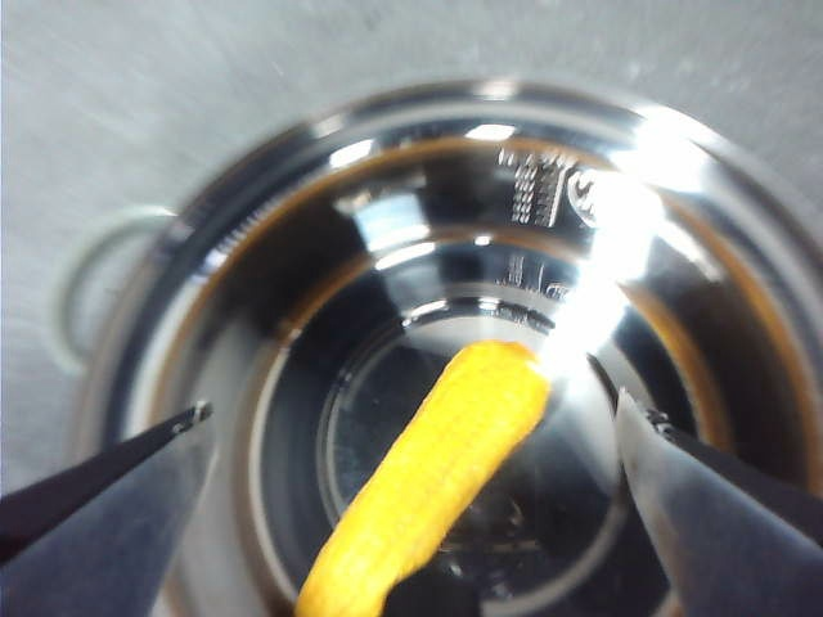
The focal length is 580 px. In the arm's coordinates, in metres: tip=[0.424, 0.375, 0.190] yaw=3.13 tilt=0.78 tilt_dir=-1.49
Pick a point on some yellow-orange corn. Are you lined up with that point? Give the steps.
Yellow-orange corn: at (436, 482)
Where the gripper would land if lowered vertically: (438, 468)
Gap right in the image ≈ -0.001 m
Gap up in the image ≈ -0.005 m
Image right, in the arm's axes = (cos(yaw), sin(yaw)) = (cos(3.13), sin(3.13)) = (-1.000, 0.012)
Image up, in the arm's axes = (-sin(yaw), cos(yaw)) = (-0.012, -1.000)
Move = gap right * image right + gap up * image up = -0.001 * (-1.000, 0.012) + (-0.005) * (-0.012, -1.000) = (0.001, 0.005) m
New position = tip + move = (0.424, 0.375) + (0.001, 0.005) = (0.425, 0.380) m
Length of the move = sqrt(0.001^2 + 0.005^2) = 0.005 m
Lined up (within 0.02 m)? 0.005 < 0.02, so yes
